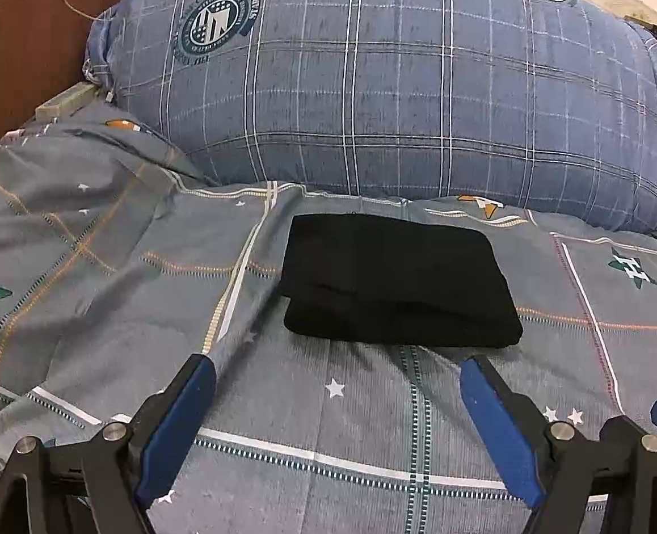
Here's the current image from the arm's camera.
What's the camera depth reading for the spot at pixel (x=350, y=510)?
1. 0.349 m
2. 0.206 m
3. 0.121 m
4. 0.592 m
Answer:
2
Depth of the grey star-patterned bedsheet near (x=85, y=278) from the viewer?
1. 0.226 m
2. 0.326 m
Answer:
2
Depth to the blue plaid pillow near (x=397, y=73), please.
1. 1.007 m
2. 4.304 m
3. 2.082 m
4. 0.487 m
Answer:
4
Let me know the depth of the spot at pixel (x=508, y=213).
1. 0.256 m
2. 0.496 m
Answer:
2
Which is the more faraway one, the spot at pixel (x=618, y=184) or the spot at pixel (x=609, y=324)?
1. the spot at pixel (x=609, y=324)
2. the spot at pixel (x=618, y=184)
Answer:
2
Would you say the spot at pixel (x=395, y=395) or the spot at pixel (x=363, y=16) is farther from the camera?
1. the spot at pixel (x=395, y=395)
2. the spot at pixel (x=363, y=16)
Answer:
2
